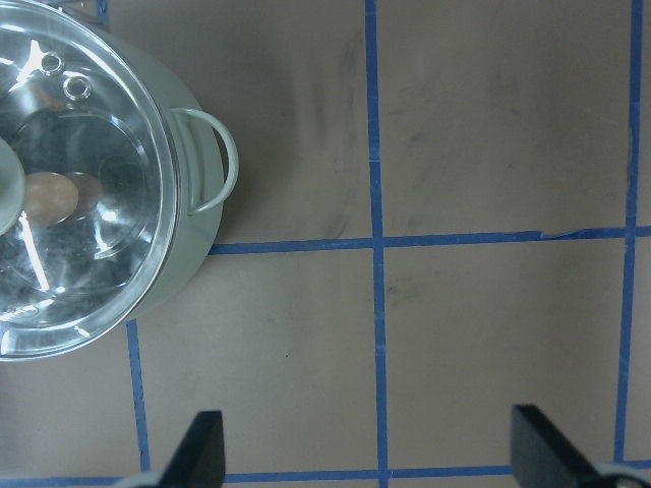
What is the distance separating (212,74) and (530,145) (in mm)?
295

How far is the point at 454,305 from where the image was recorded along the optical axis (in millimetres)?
449

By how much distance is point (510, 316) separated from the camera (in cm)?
44.9

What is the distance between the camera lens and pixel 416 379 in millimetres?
460

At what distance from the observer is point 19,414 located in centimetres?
47.7

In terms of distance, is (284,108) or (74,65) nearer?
(74,65)

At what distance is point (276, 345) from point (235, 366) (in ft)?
0.15

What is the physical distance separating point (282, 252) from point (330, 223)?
0.05 meters

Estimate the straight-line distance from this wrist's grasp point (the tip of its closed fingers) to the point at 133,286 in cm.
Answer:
22.8

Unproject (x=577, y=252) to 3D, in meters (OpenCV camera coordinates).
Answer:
(0.230, 0.011, 0.439)

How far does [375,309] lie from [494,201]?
0.492ft

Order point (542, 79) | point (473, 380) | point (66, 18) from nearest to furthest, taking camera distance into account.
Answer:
point (66, 18) < point (542, 79) < point (473, 380)

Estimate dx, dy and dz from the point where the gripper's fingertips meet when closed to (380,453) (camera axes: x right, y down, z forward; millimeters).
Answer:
(39, 154, 312)

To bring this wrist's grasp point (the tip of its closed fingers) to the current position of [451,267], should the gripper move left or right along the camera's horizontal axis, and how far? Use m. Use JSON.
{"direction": "right", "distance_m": 0.102}

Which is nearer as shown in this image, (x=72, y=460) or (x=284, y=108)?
(x=284, y=108)

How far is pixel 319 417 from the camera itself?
468 mm

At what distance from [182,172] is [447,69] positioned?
0.25m

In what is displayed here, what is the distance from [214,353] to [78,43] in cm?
29.0

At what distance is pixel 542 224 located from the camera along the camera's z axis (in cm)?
43.6

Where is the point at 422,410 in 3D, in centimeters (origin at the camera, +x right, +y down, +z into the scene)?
(9.0, 16.8, 46.4)

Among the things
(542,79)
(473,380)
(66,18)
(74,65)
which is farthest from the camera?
(473,380)

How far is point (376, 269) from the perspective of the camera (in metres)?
0.45

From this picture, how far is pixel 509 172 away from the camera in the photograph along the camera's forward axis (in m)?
0.43

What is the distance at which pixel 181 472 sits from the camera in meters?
0.11

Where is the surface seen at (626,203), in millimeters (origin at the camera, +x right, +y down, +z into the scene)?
(271, -34, 431)

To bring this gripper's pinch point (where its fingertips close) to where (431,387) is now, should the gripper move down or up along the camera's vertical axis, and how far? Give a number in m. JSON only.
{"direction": "down", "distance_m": 0.084}

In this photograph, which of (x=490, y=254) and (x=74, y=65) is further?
(x=490, y=254)
